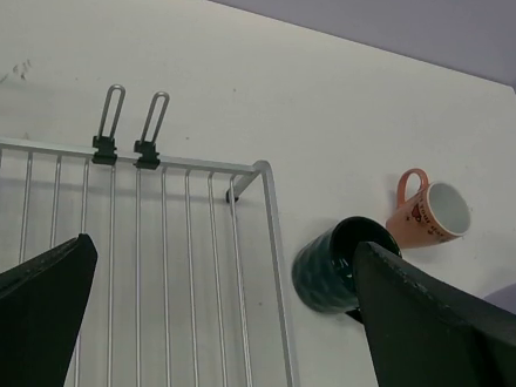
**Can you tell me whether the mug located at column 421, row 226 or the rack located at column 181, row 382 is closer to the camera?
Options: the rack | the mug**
the rack

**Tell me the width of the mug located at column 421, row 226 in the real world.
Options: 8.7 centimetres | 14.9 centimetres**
8.7 centimetres

